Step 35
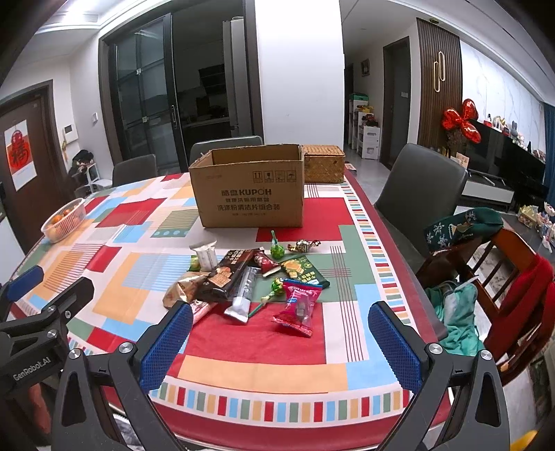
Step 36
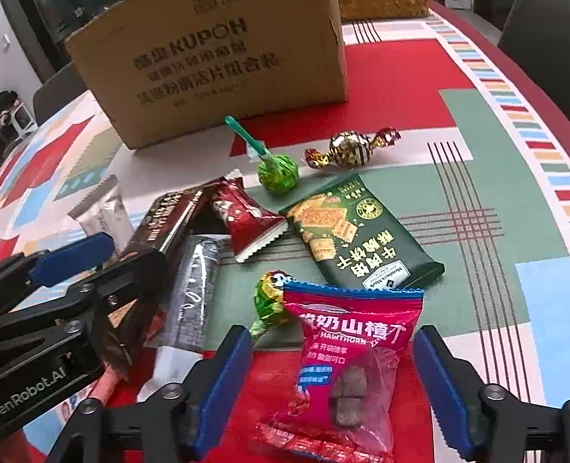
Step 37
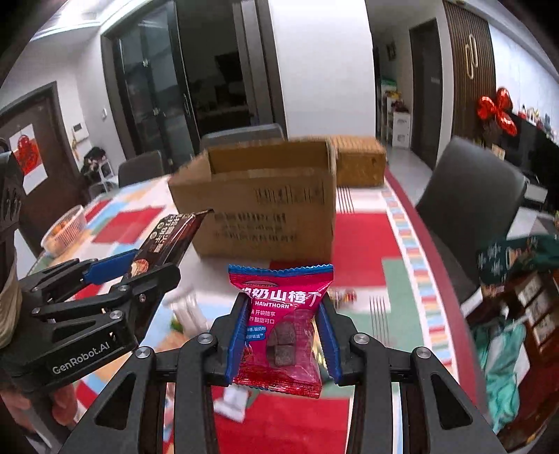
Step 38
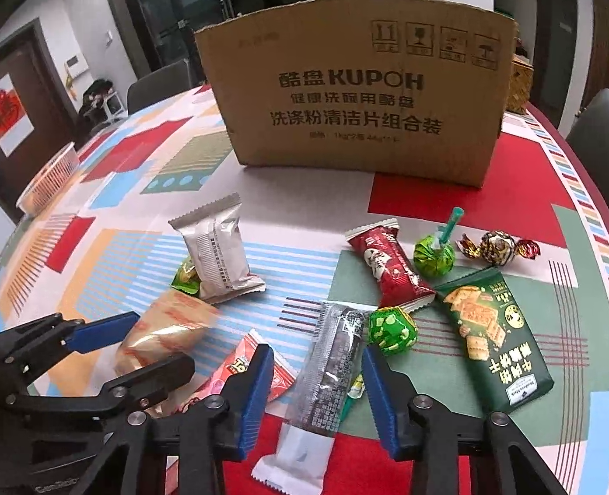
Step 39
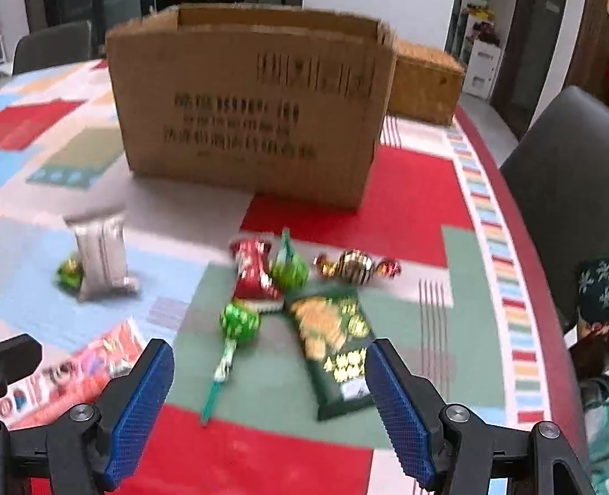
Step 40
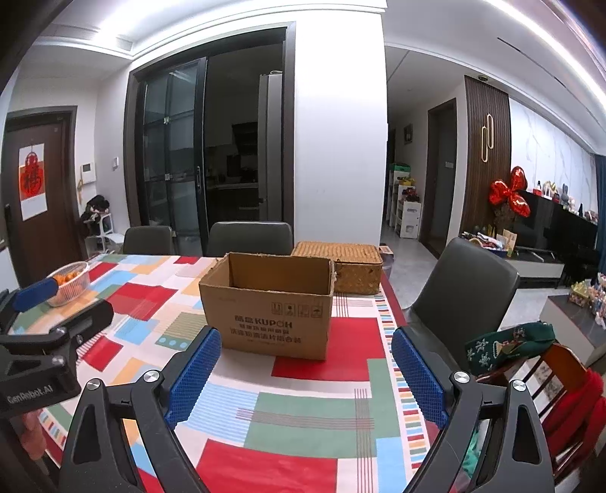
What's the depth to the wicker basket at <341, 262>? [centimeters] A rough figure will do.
62
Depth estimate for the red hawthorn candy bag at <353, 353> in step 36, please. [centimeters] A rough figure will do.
10
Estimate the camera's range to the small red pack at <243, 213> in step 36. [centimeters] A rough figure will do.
17
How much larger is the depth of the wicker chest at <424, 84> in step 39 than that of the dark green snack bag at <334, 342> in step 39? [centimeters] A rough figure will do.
24
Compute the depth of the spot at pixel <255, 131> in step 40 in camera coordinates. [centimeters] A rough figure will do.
319
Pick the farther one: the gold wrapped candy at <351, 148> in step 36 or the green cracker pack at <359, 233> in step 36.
gold wrapped candy
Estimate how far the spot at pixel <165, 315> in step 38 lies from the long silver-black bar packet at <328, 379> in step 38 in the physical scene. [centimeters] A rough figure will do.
10
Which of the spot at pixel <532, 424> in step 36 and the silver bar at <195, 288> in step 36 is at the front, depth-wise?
spot at pixel <532, 424> in step 36
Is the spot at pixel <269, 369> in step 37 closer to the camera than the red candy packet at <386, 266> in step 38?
yes
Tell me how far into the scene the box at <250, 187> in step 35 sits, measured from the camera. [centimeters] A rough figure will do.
41
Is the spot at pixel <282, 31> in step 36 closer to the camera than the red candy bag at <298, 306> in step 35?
yes
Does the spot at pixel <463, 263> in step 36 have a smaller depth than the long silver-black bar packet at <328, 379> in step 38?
no
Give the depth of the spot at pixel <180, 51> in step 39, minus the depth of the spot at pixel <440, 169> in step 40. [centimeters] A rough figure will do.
-256
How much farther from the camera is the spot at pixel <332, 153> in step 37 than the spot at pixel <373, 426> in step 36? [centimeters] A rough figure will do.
17
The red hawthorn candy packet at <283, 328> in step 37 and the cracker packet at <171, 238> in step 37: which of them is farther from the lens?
cracker packet
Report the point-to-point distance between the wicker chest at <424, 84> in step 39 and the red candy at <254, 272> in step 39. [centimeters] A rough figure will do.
40
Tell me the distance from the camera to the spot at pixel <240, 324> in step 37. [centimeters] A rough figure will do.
9
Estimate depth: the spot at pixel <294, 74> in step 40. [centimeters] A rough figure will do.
117
